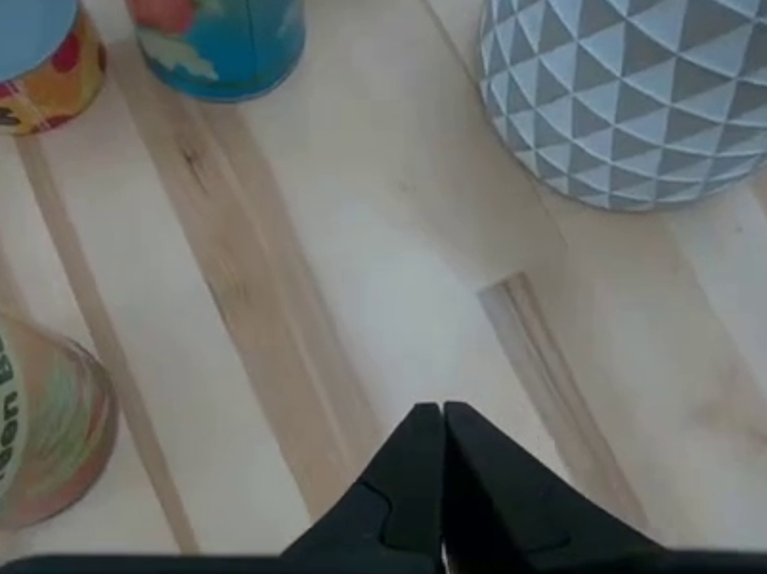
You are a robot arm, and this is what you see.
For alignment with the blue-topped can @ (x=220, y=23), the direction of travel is left.
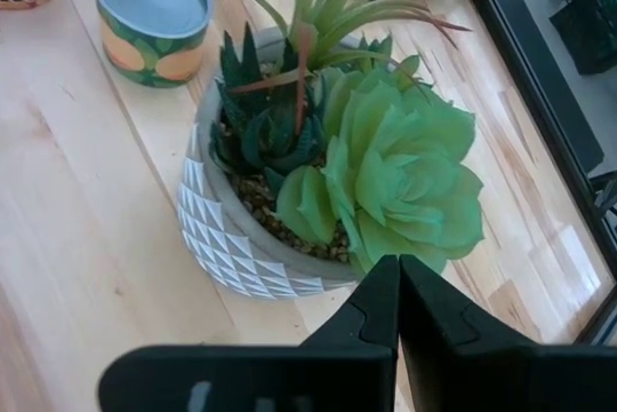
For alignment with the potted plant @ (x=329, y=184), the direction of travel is left.
